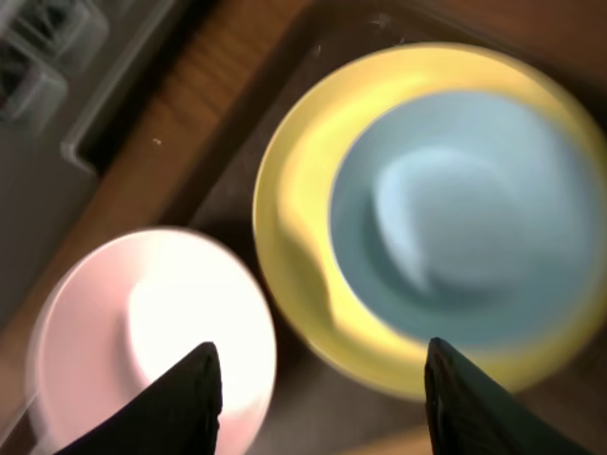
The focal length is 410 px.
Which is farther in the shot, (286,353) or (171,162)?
(171,162)

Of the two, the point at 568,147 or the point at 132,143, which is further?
the point at 132,143

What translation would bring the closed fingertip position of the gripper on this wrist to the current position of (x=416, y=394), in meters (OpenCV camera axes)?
(0.054, 0.049, 0.107)

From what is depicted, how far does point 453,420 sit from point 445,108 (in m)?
0.20

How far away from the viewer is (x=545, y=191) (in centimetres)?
22.1

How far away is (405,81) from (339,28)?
0.203 ft

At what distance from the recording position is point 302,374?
0.762ft

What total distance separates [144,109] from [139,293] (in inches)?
4.91

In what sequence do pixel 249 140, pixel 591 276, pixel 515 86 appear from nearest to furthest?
1. pixel 591 276
2. pixel 515 86
3. pixel 249 140

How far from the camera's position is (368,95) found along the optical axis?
24.8 centimetres

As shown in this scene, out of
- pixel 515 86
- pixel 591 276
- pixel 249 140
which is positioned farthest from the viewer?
pixel 249 140

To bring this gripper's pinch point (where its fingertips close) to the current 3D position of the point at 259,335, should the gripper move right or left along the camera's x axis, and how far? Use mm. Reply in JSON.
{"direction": "left", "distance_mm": 24}

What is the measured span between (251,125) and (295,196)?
0.188ft

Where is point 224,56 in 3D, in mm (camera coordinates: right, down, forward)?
(-53, -116, 278)

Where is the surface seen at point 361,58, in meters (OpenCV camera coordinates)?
(0.034, -0.099, 0.240)

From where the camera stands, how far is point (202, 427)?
0.08m

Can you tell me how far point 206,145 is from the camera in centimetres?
25.9

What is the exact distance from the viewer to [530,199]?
0.735 ft

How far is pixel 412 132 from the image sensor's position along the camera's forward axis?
0.786 ft

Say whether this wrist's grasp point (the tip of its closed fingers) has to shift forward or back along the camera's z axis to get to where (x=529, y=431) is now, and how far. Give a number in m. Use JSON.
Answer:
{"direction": "back", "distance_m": 0.039}

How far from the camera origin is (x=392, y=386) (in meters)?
0.21

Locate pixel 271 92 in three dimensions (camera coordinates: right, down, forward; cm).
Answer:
(-2.1, -8.7, 26.4)

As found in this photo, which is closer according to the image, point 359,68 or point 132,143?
point 359,68

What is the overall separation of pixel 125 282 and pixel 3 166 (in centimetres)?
8.6

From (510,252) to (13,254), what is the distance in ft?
0.94

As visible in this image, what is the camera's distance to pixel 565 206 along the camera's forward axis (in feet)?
0.71

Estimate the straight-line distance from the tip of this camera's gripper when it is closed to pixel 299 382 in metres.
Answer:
0.15
